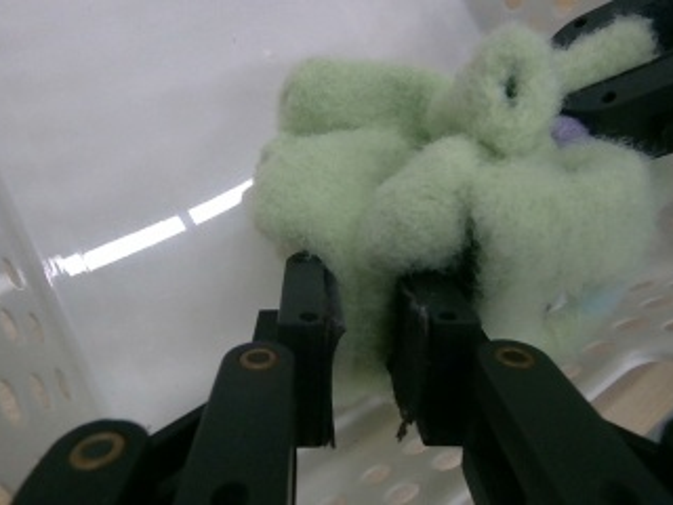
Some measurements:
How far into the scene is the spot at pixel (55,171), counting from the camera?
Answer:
13.6 centimeters
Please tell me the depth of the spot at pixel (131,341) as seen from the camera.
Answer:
13.5 centimeters
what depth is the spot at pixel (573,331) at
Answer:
10.5 centimeters
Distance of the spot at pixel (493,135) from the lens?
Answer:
8.7 centimeters
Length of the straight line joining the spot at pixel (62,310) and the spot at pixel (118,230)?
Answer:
2.8 centimeters
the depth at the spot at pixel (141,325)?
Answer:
13.6 centimeters
